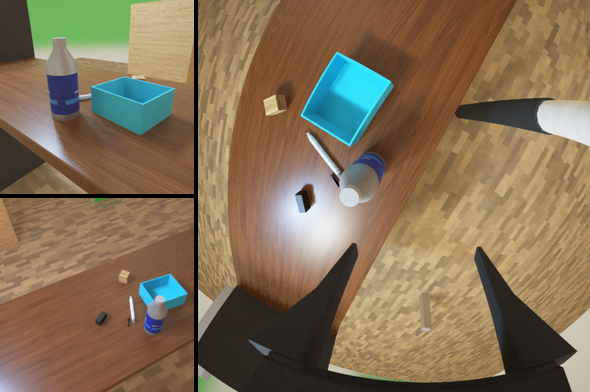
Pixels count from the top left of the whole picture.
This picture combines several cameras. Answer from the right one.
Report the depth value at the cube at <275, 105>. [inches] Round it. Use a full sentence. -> The camera sees the cube at <275, 105> at a depth of 14in.
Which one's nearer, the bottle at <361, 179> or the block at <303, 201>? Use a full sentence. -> Between the bottle at <361, 179> and the block at <303, 201>, the lens is nearest to the bottle.
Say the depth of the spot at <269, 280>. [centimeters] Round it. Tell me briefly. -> The spot at <269, 280> sits 66cm from the camera.
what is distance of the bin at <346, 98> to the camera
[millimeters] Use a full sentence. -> The z-distance from the camera to the bin at <346, 98> is 390mm.
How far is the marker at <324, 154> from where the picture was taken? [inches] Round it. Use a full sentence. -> Looking through the camera, the marker at <324, 154> is about 17in away.
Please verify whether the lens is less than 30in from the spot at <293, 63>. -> Yes
